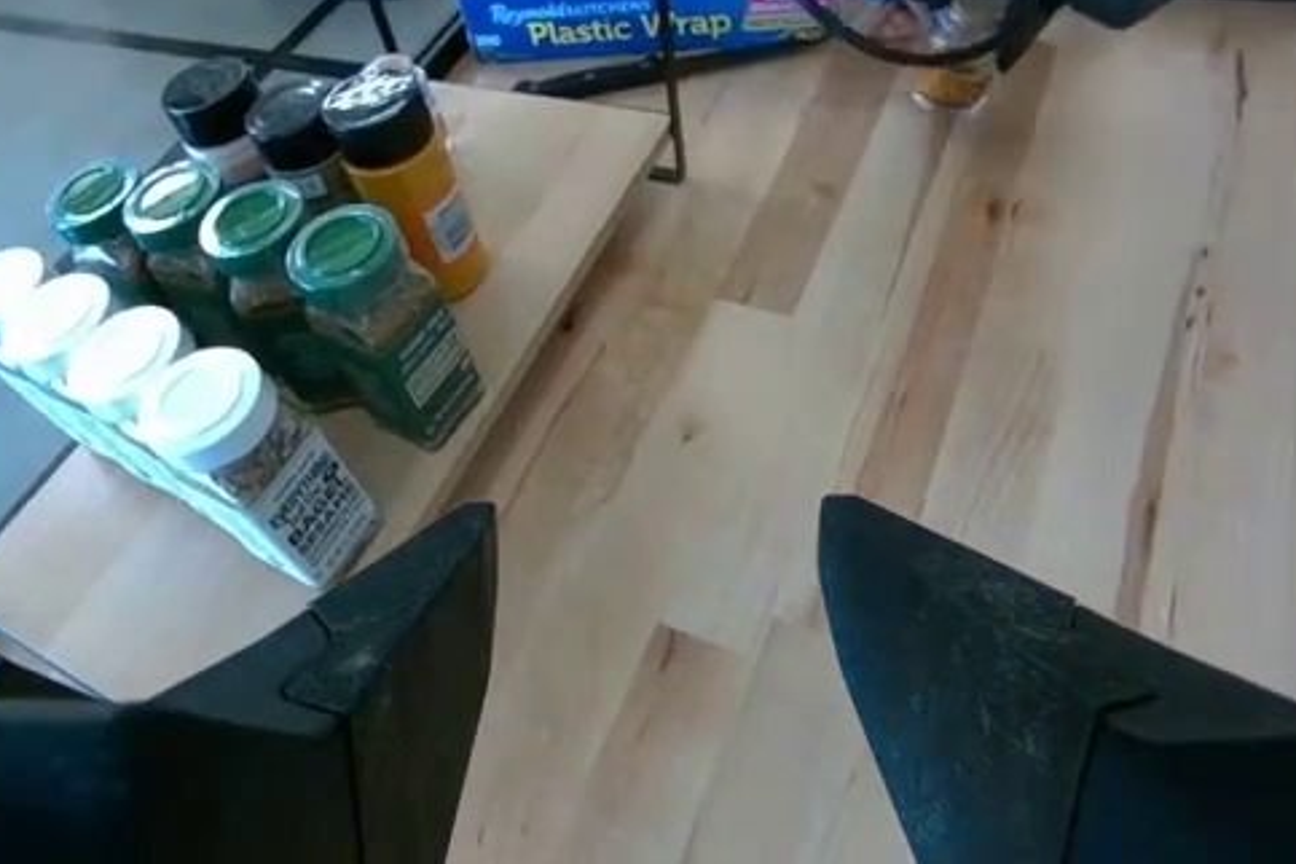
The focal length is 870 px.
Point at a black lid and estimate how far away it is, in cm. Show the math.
Location: (207, 89)
Endpoints: (162, 103), (253, 103)
Apparent span = 253 - 162 = 91 px
Real span ≈ 4.2 cm
Depth = focal length * real span / apparent span = 870 * 4.2 / 91 = 40.2 cm
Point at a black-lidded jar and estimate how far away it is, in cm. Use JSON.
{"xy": [285, 116], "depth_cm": 39.3}
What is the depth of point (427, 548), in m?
0.089
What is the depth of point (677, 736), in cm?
34.3
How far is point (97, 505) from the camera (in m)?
0.415
